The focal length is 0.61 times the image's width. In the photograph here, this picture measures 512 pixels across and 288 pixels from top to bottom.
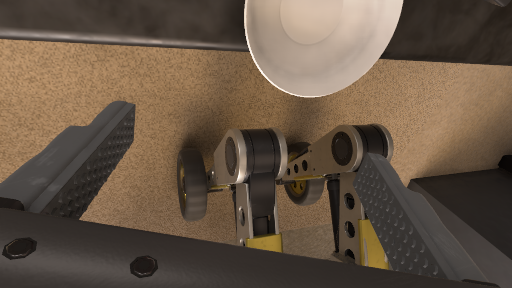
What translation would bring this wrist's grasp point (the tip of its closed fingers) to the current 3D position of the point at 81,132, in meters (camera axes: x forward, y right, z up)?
(-0.043, -0.059, 0.005)

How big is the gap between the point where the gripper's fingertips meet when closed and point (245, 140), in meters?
0.382

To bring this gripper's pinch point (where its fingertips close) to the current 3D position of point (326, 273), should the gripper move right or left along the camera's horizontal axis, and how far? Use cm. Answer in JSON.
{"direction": "right", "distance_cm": 1.6}

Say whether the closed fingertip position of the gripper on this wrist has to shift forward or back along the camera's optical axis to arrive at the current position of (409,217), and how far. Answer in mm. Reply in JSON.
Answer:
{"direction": "back", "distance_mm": 39}

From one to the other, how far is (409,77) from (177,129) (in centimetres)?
81.7

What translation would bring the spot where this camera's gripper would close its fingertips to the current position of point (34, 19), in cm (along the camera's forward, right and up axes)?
(18.0, -23.2, 13.3)

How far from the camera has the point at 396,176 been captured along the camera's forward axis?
13.8 cm

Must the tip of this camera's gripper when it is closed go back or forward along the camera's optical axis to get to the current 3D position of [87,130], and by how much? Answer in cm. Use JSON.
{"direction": "back", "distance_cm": 4.1}

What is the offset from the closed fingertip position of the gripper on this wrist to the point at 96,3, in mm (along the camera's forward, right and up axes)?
(191, -173, 155)

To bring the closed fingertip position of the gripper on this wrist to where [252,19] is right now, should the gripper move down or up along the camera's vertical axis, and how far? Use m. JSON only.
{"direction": "up", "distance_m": 0.155}

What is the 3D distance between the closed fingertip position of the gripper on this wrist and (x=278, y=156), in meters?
0.397

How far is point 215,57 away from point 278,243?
518mm

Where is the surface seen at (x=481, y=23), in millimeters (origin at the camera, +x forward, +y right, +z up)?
(543, 389, 208)

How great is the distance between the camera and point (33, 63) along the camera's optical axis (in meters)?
0.710

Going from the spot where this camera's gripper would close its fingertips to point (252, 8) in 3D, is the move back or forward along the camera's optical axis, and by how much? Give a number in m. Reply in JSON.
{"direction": "forward", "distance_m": 0.228}

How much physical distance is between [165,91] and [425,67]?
0.892 metres

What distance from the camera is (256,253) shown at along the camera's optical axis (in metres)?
0.065

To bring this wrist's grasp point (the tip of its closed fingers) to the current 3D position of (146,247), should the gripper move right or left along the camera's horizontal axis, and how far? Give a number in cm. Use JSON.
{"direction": "left", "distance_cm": 1.9}

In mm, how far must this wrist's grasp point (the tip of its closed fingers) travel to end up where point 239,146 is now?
371

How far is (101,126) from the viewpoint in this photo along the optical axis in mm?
117
